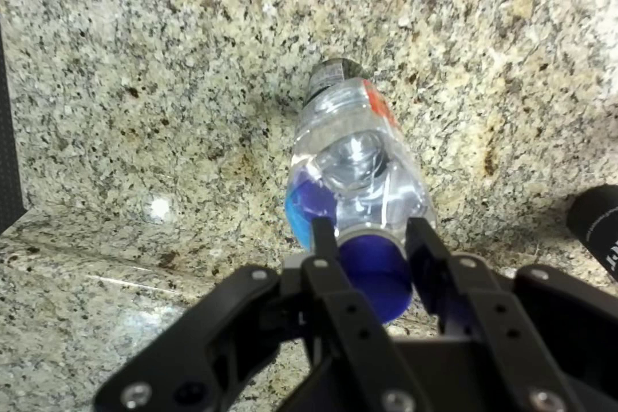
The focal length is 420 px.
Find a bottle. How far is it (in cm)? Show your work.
Position in the image: (356, 185)
Opposite edges: (289, 221), (415, 165)
Size in pixels = √((415 - 289)² + (221 - 165)²) = 138 px
Actual size ≈ 6.4 cm
Depth = focal length · actual size / size in pixels = 420 · 6.4 / 138 = 19.5 cm
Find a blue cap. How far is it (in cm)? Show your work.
Position in the image: (374, 264)
Opposite edges: (358, 235), (401, 314)
Size in pixels = √((401 - 358)² + (314 - 235)²) = 90 px
Actual size ≈ 3.3 cm
Depth = focal length · actual size / size in pixels = 420 · 3.3 / 90 = 15.4 cm
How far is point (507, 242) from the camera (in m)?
0.494
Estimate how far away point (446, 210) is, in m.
0.477
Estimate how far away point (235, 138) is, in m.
0.448
